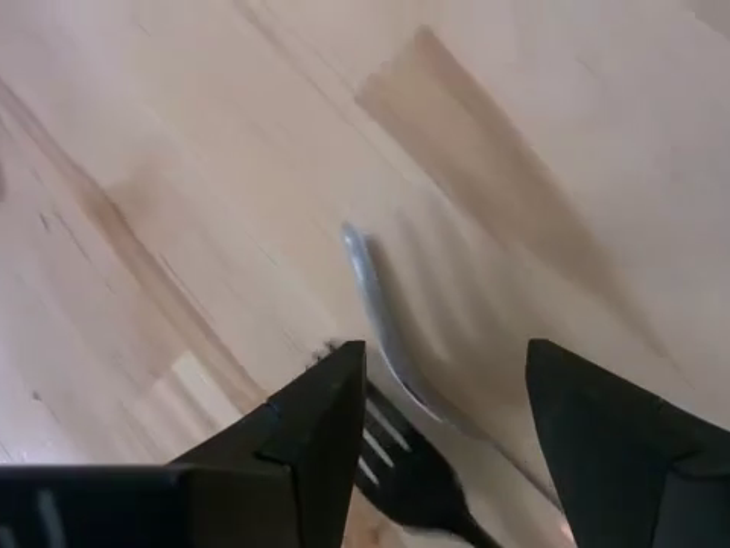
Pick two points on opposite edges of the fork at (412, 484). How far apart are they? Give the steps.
True size ≈ 2.5 cm
Opposite edges: (383, 513), (441, 457)
Size in pixels = √((441 − 383)² + (513 − 457)²) = 81 px
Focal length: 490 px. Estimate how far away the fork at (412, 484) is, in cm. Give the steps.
Depth = focal length × true size ÷ size in pixels = 490 × 2.5 ÷ 81 = 15.1 cm
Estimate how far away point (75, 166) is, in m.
0.174
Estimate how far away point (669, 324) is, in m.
0.132
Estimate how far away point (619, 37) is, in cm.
13.7
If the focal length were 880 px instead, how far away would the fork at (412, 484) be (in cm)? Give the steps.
Depth = focal length × true size ÷ size in pixels = 880 × 2.5 ÷ 81 = 27.2 cm
